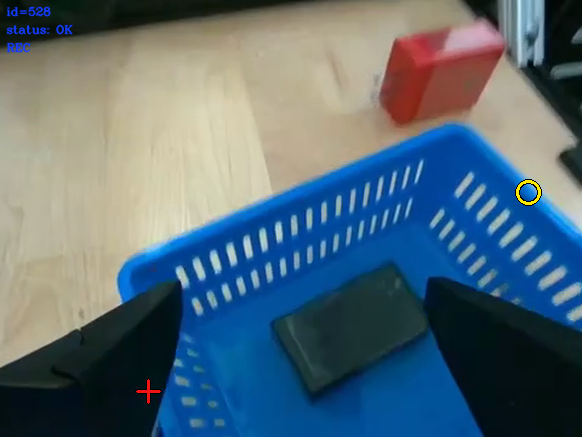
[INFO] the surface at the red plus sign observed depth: 82 millimeters.
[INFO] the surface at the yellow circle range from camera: 154 millimeters.
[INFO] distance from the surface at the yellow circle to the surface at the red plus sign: 148 millimeters.
